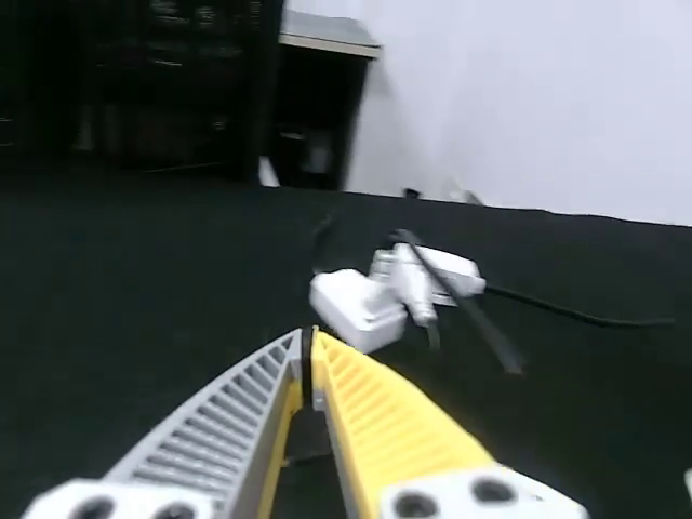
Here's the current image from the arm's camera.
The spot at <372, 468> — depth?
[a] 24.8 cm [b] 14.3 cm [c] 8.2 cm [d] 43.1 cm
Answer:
c
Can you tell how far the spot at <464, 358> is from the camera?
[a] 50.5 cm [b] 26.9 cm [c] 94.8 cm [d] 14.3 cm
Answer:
b
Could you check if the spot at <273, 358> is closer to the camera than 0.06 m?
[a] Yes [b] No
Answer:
b
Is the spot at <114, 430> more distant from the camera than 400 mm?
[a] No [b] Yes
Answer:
a
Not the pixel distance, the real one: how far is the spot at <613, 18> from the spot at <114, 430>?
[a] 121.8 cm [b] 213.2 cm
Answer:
a
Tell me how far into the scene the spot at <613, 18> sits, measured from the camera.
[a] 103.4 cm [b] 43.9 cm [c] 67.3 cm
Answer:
a
